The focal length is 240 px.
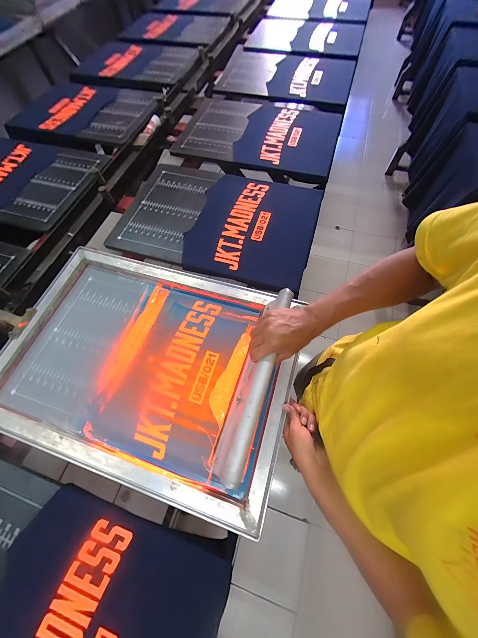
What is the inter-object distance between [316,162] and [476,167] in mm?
540

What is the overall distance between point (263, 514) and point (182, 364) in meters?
0.321

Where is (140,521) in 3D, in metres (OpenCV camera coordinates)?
(-0.183, 0.375, 0.440)

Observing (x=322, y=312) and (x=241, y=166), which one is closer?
(x=322, y=312)

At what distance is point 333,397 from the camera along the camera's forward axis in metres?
0.373

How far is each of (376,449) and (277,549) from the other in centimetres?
109.5

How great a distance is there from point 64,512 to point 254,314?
538 millimetres

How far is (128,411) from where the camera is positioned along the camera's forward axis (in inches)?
20.00

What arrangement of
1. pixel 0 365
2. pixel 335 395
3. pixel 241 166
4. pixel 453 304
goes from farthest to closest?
pixel 241 166 > pixel 0 365 > pixel 335 395 > pixel 453 304

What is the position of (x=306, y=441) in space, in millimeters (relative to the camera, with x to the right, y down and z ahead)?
(120, 217, 422)

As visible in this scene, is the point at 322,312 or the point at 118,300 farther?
the point at 118,300

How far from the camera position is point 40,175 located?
33.26 inches

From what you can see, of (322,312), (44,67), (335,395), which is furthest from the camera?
(44,67)

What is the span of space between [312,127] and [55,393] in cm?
117.9

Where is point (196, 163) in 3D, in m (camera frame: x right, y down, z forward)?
(-0.168, -0.606, 0.928)

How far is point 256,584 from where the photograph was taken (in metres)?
0.952

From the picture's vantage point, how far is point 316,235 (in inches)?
65.06

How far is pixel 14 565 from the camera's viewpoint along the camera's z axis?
414mm

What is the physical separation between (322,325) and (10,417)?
2.154 feet

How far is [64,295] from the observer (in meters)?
0.616

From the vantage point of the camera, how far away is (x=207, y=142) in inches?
35.47

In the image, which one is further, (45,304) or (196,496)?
(45,304)

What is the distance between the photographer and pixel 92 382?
530mm
